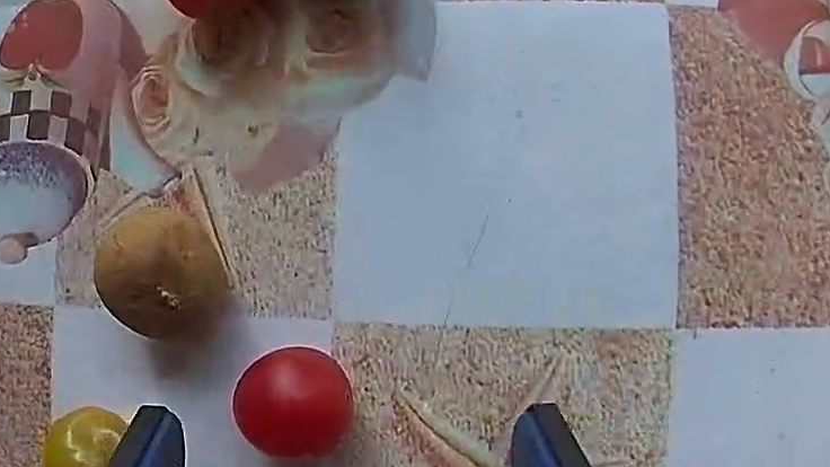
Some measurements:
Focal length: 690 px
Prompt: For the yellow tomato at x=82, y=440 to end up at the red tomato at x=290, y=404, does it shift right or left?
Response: right

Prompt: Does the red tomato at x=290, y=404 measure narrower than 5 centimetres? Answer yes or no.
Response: yes

